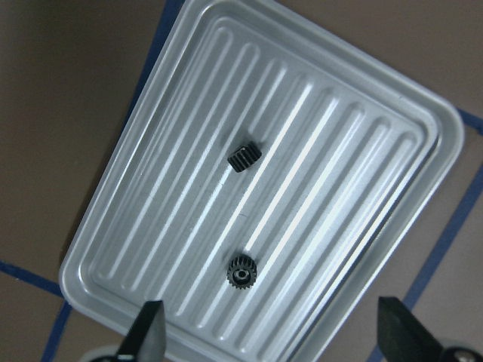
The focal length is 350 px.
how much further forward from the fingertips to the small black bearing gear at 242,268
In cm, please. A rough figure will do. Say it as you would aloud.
nine centimetres
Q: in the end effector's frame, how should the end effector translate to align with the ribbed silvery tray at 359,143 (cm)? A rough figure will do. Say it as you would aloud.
six centimetres to the right, seven centimetres up
